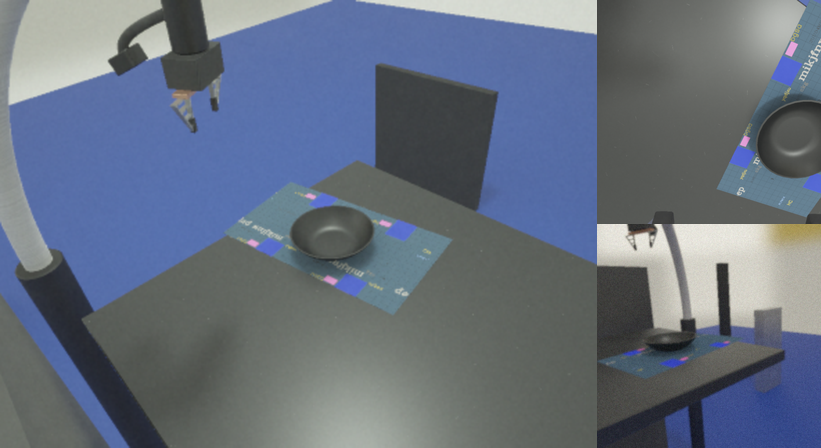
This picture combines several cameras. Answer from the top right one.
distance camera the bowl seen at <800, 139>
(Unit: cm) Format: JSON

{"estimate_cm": 44.5}

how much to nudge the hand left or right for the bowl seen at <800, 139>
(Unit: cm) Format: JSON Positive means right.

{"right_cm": 15.0}

